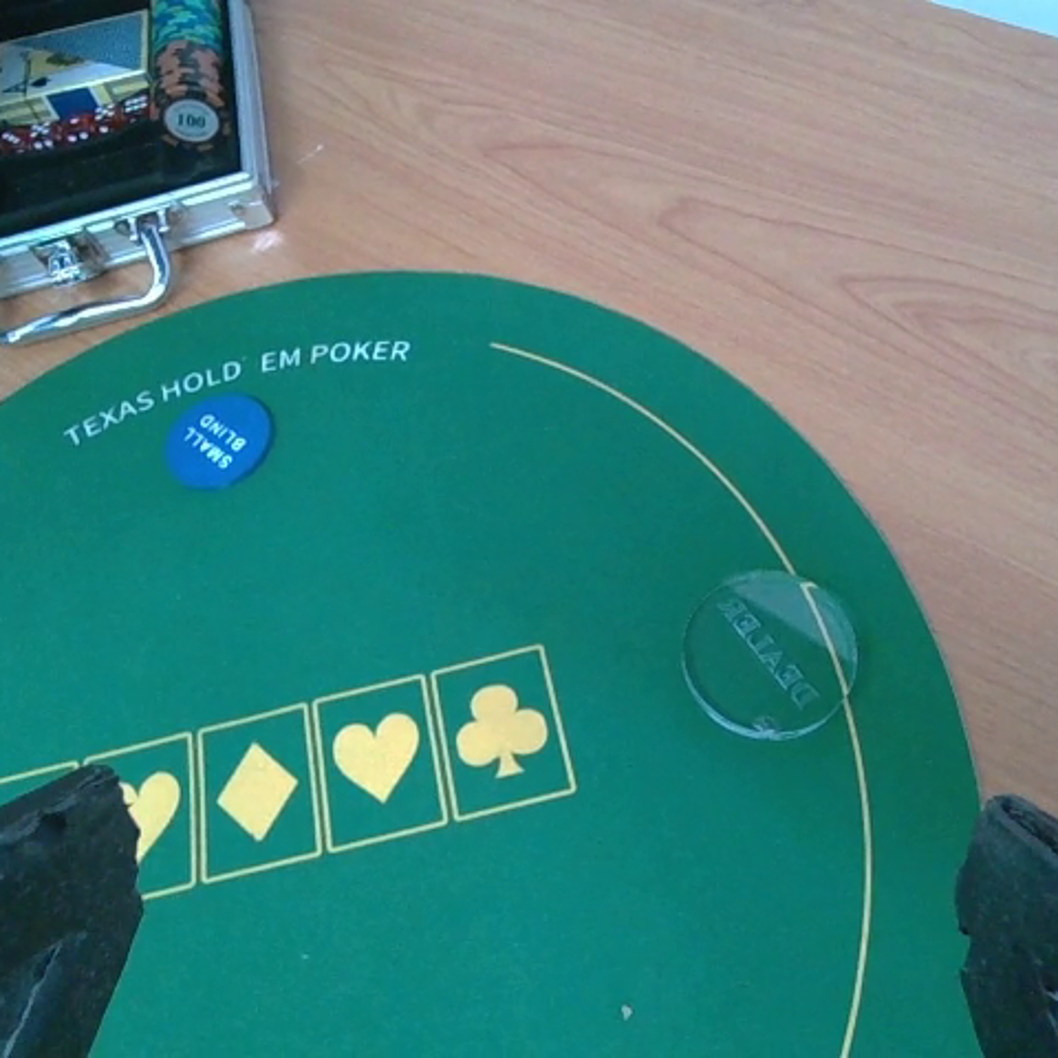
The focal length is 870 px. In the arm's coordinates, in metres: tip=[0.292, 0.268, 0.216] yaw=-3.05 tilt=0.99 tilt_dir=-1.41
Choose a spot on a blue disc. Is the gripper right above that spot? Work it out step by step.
Blue disc: at (219, 441)
Spot straight below the gripper: (629, 937)
Offset right in the picture ≈ -0.171 m
Offset up in the picture ≈ 0.197 m
Picture right, in the arm's axes = (cos(yaw), sin(yaw)) = (cos(-3.05), sin(-3.05)) = (-0.996, -0.091)
Picture up, in the arm's axes = (-sin(yaw), cos(yaw)) = (0.091, -0.996)
Move = offset right × picture right + offset up × picture up = -0.171 × (-0.996, -0.091) + 0.197 × (0.091, -0.996) = (0.188, -0.181) m
New position = tip + move = (0.292, 0.268) + (0.188, -0.181) = (0.480, 0.087) m
Length of the move = √(0.188² + (-0.181)²) = 0.261 m
Lined up (within 0.02 m)? 0.261 ≥ 0.02, so no
